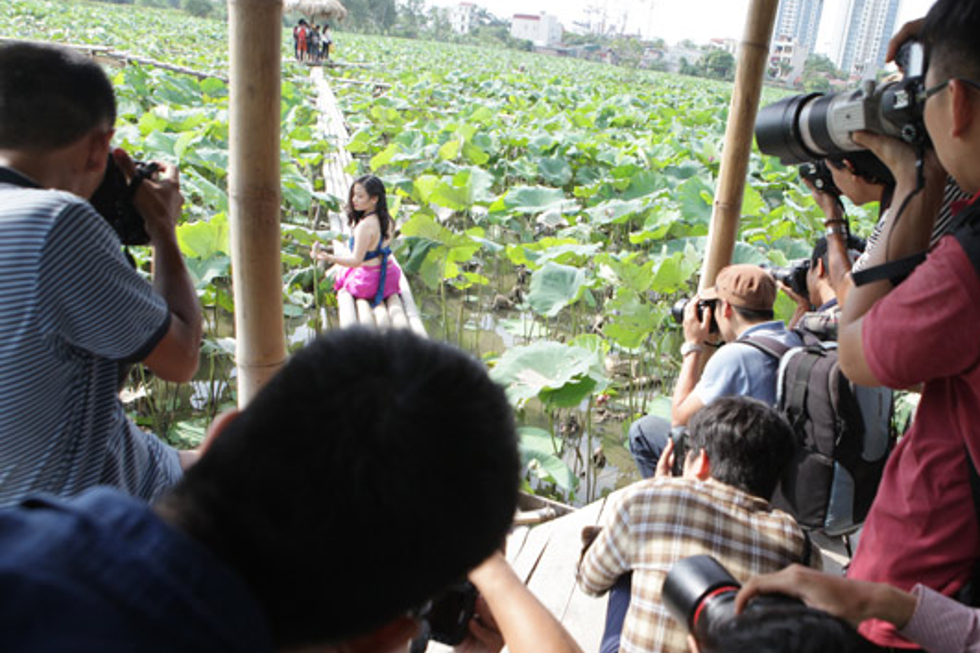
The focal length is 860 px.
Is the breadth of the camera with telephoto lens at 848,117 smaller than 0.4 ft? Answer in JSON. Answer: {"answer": false}
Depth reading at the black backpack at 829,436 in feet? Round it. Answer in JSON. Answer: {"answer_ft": 7}
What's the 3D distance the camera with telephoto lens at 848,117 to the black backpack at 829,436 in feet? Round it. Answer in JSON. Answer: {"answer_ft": 3}
